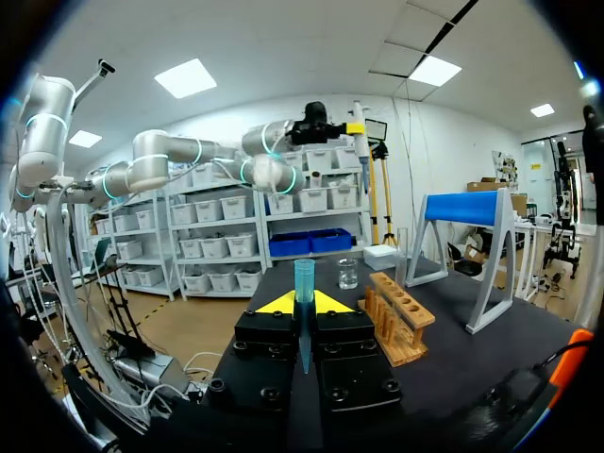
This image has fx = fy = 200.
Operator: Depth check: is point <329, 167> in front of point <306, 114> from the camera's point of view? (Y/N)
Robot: N
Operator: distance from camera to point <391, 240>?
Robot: Approximately 7.1 feet.
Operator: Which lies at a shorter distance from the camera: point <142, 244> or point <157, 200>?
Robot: Pretty sure it's point <157, 200>.
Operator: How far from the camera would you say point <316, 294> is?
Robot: It's about 0.4 feet away.
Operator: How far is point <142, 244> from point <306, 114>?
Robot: roughly 11.4 feet
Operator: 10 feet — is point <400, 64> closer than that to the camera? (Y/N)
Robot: Y
